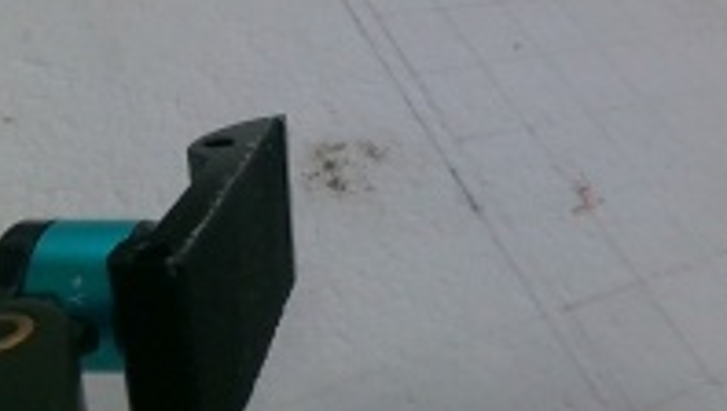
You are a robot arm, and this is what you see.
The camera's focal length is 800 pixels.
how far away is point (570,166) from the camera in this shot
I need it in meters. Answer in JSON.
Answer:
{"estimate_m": 0.185}
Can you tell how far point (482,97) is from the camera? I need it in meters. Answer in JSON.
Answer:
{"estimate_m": 0.195}
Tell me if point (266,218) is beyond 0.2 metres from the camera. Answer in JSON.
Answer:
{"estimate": false}
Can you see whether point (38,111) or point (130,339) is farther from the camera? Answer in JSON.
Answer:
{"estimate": "point (38,111)"}
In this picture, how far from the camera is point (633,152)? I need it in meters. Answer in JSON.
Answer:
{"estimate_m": 0.193}
